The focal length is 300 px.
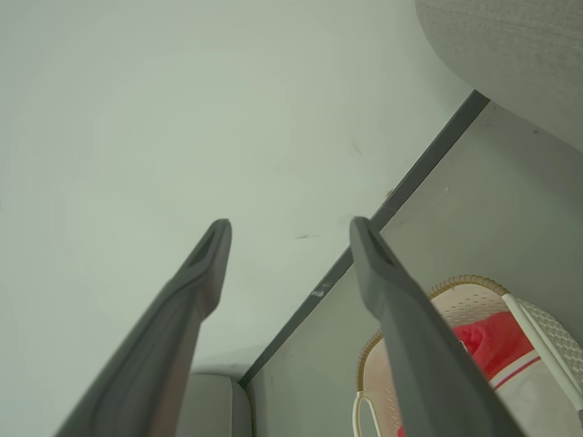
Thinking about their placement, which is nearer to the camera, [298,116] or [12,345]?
[298,116]

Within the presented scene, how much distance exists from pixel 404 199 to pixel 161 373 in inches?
27.88

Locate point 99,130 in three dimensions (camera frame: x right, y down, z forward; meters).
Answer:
(-0.326, -0.150, 0.492)

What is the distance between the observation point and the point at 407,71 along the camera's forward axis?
1.686 ft

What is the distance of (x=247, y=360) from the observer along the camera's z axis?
1.141 m

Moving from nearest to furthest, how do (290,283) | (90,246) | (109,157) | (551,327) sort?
(551,327)
(109,157)
(90,246)
(290,283)

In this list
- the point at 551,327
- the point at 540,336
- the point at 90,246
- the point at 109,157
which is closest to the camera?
the point at 540,336

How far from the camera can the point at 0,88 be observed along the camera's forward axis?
41.7 cm

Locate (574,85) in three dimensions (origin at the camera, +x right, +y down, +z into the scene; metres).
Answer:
(0.167, -0.078, 0.179)

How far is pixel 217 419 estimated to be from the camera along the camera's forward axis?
3.193ft

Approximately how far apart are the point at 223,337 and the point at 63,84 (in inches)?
33.30

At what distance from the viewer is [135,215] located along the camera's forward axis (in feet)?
2.051

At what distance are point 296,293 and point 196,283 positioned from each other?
2.766 ft

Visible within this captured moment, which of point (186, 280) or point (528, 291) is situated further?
point (528, 291)

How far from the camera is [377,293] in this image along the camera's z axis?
0.085 metres

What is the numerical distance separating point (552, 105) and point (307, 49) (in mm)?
347

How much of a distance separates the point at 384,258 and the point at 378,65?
501 millimetres

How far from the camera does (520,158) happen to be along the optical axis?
19.62 inches

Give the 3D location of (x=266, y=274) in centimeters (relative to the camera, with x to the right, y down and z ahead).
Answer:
(-6.7, 15.2, 81.9)

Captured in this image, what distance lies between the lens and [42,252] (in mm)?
646

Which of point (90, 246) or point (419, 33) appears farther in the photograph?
point (90, 246)

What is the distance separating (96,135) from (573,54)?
0.593 metres

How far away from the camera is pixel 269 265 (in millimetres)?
796
